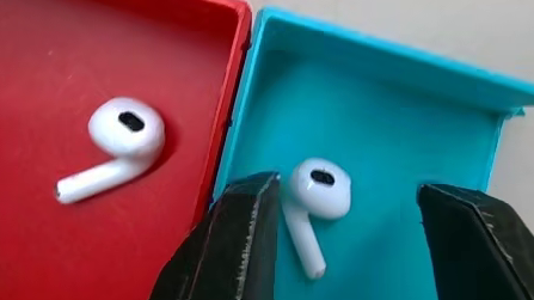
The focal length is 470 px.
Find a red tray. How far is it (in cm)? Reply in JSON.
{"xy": [49, 271], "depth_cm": 11.6}
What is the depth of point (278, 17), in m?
0.092
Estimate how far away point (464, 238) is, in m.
0.079
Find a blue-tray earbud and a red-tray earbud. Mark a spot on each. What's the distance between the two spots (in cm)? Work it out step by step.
Blue-tray earbud: at (314, 197), depth ≈ 11.0 cm
Red-tray earbud: at (118, 144), depth ≈ 10.6 cm
Gap across the image ≈ 4.6 cm
Depth gap = 11.0 − 10.6 = 0.4 cm
Distance = √(gap across the image² + depth gap²) = √(4.6² + 0.4²) = 4.6 cm
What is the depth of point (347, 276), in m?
0.118
